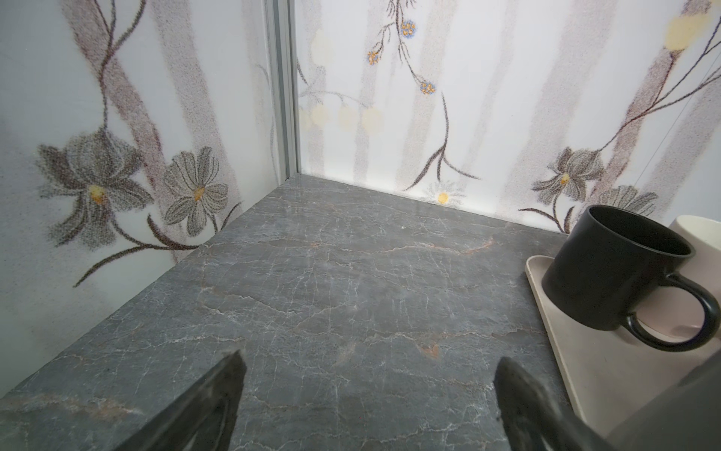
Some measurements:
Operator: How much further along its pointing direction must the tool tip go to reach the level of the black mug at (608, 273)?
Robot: 12.7 cm
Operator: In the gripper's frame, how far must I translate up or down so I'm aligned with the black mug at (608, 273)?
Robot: down 5.9 cm
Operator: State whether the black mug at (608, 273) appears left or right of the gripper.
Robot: right
